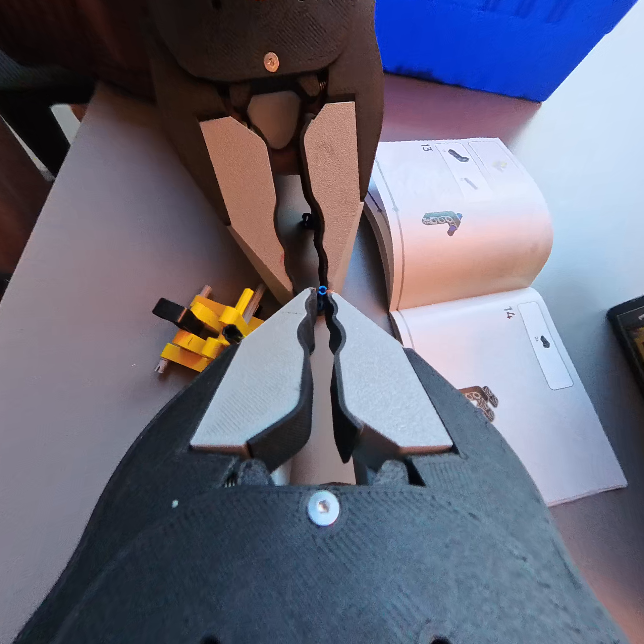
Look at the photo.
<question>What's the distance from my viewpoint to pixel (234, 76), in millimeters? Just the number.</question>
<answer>103</answer>
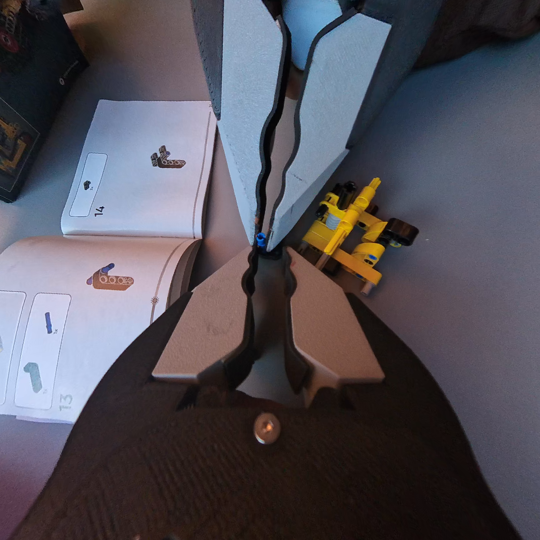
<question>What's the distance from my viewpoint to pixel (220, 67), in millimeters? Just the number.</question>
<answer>94</answer>
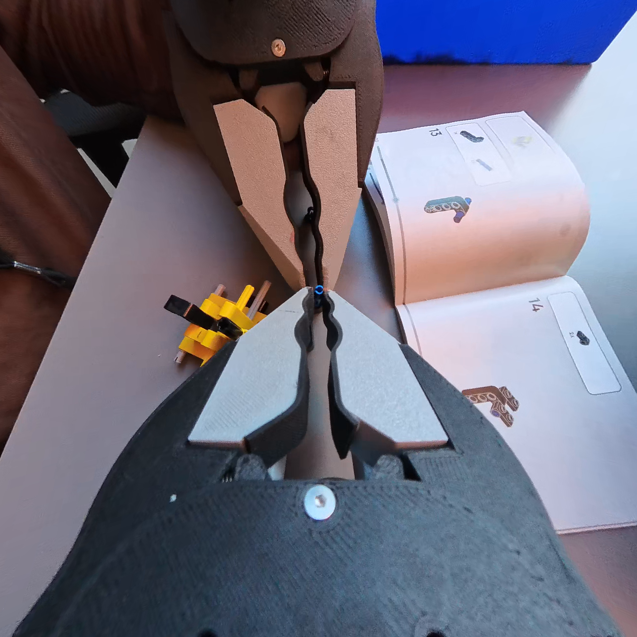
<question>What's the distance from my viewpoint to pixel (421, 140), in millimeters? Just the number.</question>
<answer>162</answer>
